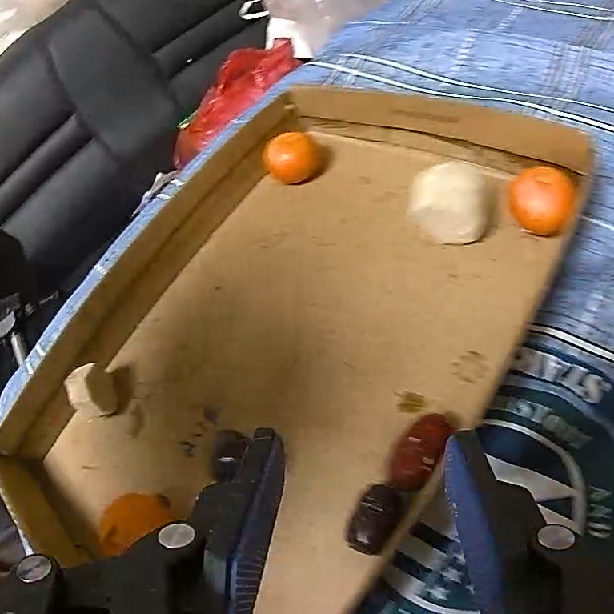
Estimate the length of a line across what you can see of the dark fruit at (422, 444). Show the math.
Actual span ≈ 3.2 cm
Edges: (394, 487), (442, 415)
Span in the image = sqrt((442 - 394)^2 + (487 - 415)^2) = 87 px
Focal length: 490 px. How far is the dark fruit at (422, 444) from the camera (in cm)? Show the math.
Distance from the camera = focal length * actual span / span in the image = 490 * 3.2 / 87 = 18.0 cm
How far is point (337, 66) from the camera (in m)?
0.346
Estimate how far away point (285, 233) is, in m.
0.275
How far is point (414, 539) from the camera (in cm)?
17.6
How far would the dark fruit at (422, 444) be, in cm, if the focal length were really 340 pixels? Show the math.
Distance from the camera = focal length * actual span / span in the image = 340 * 3.2 / 87 = 12.5 cm
